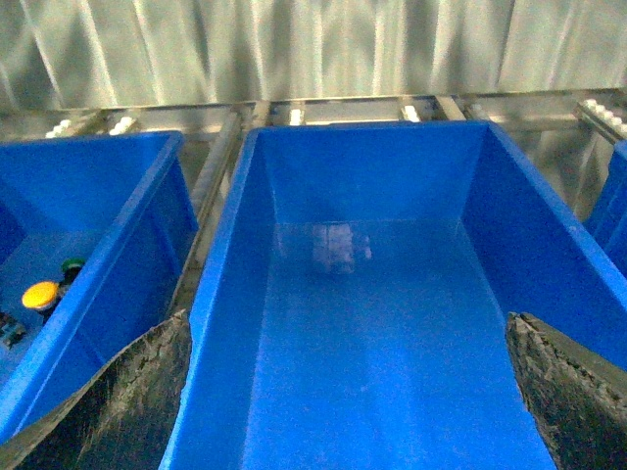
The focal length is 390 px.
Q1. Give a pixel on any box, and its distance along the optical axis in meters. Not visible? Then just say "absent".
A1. (x=338, y=250), 0.622 metres

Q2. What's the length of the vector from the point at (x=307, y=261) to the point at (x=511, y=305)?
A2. about 0.288 metres

